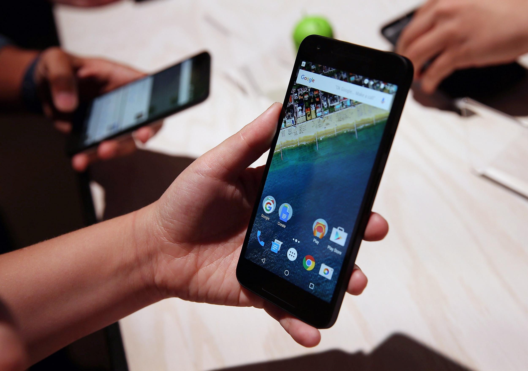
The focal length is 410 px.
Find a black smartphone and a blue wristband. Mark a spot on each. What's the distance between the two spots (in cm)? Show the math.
Black smartphone: at (323, 176), depth ≈ 22.5 cm
Blue wristband: at (31, 89), depth ≈ 38.7 cm
Offset in the image plane ≈ 26.9 cm
Depth offset = 38.7 - 22.5 = 16.2 cm
Straight-line distance = √(offset in the image plane² + depth offset²) = √(26.9² + 16.2²) = 31.4 cm
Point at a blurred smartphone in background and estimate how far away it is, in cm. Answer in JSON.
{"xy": [141, 103], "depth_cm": 32.1}
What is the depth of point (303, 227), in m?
0.228
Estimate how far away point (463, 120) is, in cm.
31.6
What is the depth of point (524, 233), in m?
0.270
